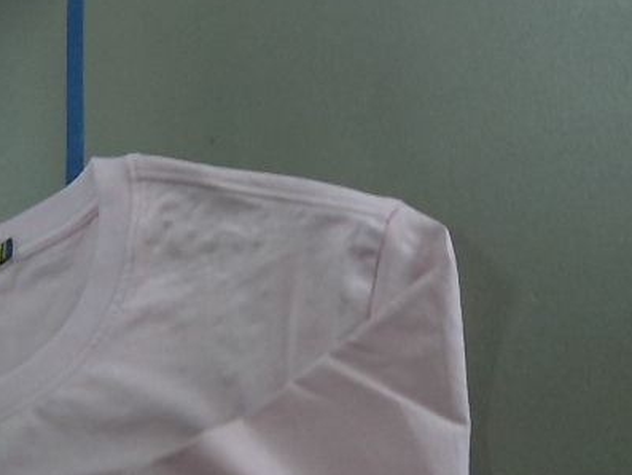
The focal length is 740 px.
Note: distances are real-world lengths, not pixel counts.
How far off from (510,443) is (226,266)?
140 mm

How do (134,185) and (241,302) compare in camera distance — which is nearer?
(241,302)

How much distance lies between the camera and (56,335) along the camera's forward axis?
1.145 ft

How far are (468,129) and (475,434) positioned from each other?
12.4 cm

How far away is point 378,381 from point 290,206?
86 mm

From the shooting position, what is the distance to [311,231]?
1.050 ft

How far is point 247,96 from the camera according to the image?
34.8 centimetres

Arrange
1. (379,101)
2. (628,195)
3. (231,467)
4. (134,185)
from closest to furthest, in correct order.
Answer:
1. (628,195)
2. (231,467)
3. (379,101)
4. (134,185)

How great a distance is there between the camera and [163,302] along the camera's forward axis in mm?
336

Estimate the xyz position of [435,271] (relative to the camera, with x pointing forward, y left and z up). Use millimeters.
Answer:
(299, -49, -14)

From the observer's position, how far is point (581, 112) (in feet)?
0.97

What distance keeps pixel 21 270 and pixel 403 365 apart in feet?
0.64

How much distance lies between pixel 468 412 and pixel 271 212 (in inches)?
4.73

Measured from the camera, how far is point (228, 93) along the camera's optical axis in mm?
352

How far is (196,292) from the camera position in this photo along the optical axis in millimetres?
331

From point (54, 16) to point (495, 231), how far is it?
0.863 feet

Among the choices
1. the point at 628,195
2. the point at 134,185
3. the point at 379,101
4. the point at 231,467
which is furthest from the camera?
the point at 134,185

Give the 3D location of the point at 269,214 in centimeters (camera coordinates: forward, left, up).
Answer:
(32.9, 2.0, 1.0)

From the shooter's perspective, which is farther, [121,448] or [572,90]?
[121,448]

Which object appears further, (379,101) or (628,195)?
(379,101)

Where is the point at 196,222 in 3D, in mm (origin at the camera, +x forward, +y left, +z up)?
(340, 54, 7)

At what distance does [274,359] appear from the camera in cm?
31.2

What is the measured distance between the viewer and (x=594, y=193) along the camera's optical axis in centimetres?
28.7
